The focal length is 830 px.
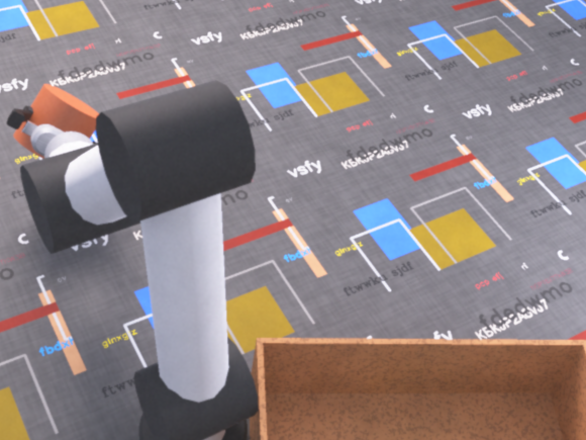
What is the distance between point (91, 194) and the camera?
769mm

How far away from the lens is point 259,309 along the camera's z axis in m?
1.12

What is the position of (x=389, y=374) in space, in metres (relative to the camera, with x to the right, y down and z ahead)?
(0.118, 0.189, 1.025)

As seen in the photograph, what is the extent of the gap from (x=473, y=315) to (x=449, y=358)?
0.17 metres

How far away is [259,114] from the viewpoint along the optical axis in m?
1.37

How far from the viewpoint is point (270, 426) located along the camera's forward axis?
1013mm

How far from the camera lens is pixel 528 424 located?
1.05m

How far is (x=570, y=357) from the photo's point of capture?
40.22 inches

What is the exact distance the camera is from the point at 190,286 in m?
0.76

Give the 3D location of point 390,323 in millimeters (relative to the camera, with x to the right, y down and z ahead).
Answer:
(132, 140, 1134)

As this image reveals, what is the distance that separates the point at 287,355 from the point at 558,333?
1.367 ft

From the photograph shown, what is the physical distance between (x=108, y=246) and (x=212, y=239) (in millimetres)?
462

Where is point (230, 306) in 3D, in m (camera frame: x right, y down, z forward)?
(-0.083, 0.116, 1.121)

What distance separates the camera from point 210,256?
0.75 meters

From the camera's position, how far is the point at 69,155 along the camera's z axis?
837 millimetres
